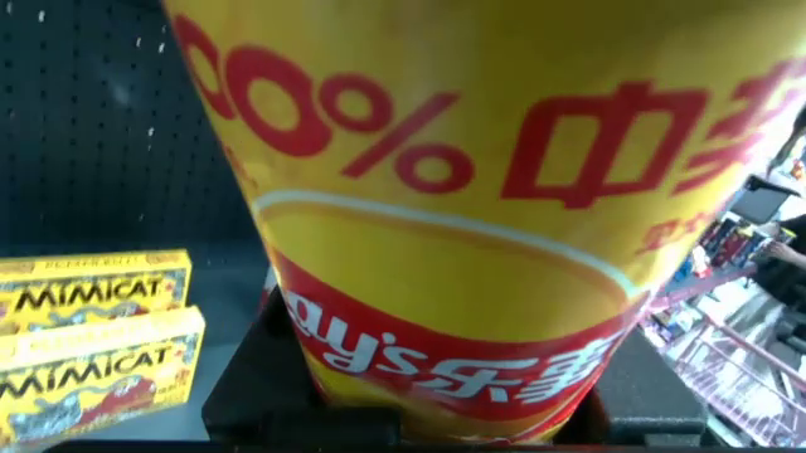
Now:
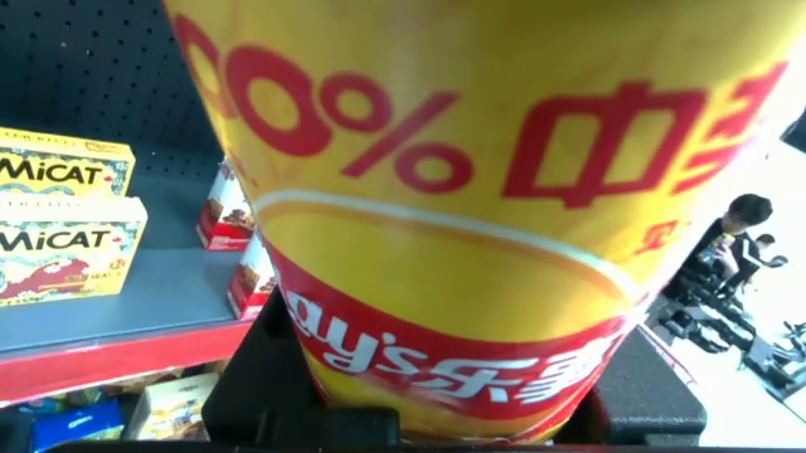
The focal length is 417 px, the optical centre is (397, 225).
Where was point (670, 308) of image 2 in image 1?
[788, 322]
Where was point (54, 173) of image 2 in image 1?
[120, 291]
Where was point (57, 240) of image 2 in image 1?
[123, 365]
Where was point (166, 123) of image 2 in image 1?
[220, 218]
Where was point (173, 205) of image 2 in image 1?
[233, 296]
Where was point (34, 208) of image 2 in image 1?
[100, 339]
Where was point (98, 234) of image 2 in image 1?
[161, 352]
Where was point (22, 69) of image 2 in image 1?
[91, 195]
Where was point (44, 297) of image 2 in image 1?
[118, 418]
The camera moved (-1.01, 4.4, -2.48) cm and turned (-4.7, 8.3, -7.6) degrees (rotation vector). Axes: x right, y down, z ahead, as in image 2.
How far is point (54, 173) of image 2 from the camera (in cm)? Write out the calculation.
Match in image 1: (120, 291)
Lens distortion: small
With the camera's turn undone = (120, 291) rotated by (4.7, -8.3, 7.6) degrees = (20, 217)
Parallax in y = 217 - 173 = 44 px
Pixels from centre = 217 - 225 = -8 px
Depth = (focal length * move down - pixels from centre * move ahead) / parallax = (417 * 4.4 - (-8) * (-2.48)) / 44 = (1834.8 - 19.84) / 44 = 1814.96 / 44 = 41.2 cm
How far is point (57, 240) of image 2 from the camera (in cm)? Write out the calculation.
Match in image 1: (123, 365)
Lens distortion: small
With the camera's turn undone = (123, 365) rotated by (4.7, -8.3, 7.6) degrees = (18, 297)
Parallax in y = 297 - 240 = 57 px
Pixels from centre = 297 - 225 = 72 px
Depth = (focal length * move down - pixels from centre * move ahead) / parallax = (417 * 4.4 - 72 * (-2.48)) / 57 = (1834.8 - (-178.56)) / 57 = 2013.36 / 57 = 35.3 cm
